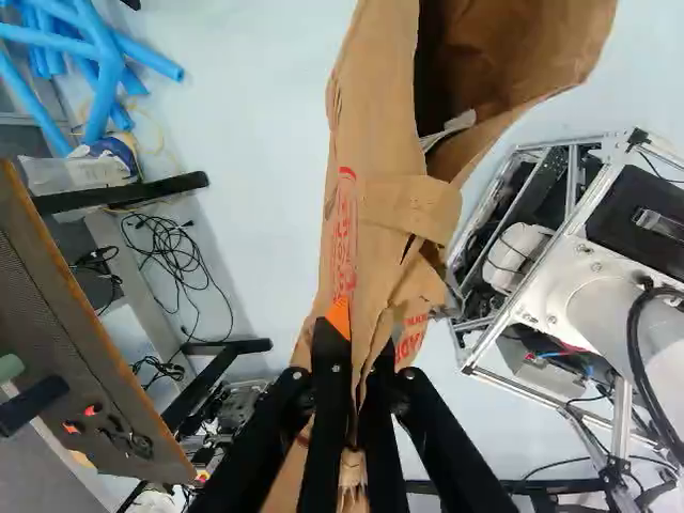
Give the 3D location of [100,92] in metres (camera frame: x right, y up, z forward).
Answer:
(-0.940, 0.654, 0.917)

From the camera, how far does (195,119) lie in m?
1.029

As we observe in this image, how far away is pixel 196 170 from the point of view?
111.1 centimetres

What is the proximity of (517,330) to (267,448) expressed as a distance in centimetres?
71.6

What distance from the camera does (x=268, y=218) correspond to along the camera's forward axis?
1.137m

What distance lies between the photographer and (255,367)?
1505mm

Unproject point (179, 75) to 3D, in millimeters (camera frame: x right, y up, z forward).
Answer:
(-662, 733, 955)

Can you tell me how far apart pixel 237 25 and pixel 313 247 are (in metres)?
0.845

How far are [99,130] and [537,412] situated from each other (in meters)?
2.377

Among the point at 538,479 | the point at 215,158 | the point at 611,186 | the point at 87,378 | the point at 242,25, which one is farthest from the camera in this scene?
the point at 538,479

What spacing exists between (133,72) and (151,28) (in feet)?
0.594

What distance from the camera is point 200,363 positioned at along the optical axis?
5.190ft

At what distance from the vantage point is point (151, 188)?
1.051 metres

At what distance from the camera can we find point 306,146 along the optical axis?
3.264 ft

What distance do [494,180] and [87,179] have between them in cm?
151.8

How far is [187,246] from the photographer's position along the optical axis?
4.177 feet

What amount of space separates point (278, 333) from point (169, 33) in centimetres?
135.1

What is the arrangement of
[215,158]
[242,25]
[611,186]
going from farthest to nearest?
[215,158] → [242,25] → [611,186]

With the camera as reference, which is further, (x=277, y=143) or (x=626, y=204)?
(x=277, y=143)

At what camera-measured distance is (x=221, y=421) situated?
1.233m

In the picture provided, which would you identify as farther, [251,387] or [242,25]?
[251,387]

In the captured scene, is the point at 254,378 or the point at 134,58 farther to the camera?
the point at 254,378

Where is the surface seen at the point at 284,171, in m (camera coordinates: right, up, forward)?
(-0.277, 0.391, 1.047)
